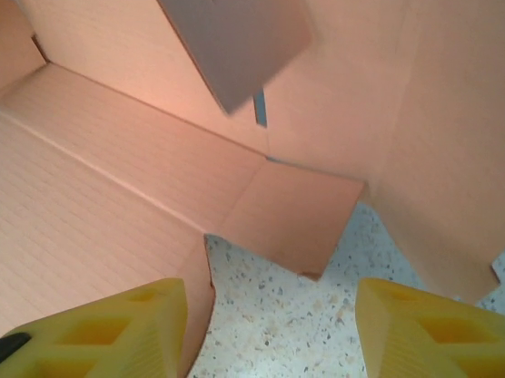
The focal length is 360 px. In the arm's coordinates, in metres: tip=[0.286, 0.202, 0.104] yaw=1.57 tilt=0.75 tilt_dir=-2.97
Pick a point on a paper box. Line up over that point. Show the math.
Paper box: at (401, 58)
Spot straight below the gripper: (299, 281)
Offset right in the picture ≈ 0.034 m
Offset up in the picture ≈ 0.053 m
Picture right, in the arm's axes = (cos(yaw), sin(yaw)) = (cos(1.57), sin(1.57)) = (0.001, 1.000)
Picture up, in the arm's axes = (-sin(yaw), cos(yaw)) = (-1.000, 0.001)
Move = offset right × picture right + offset up × picture up = 0.034 × (0.001, 1.000) + 0.053 × (-1.000, 0.001) = (-0.053, 0.034) m
Goal = tip + move = (0.286, 0.202) + (-0.053, 0.034) = (0.233, 0.236) m
Distance to move = √((-0.053)² + 0.034²) = 0.063 m
Already lined up (within 0.02 m)? 0.063 ≥ 0.02, so no
